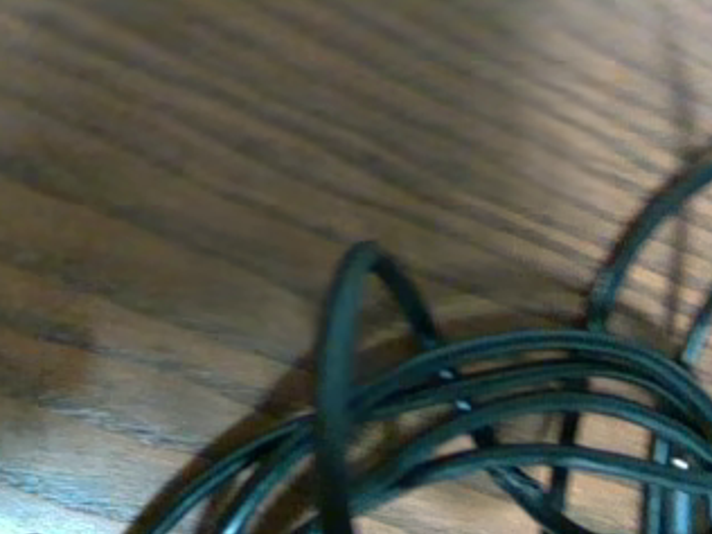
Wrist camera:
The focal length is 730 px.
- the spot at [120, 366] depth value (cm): 12.4
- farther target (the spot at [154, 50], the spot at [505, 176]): spot at [505, 176]
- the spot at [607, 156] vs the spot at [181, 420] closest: spot at [181, 420]
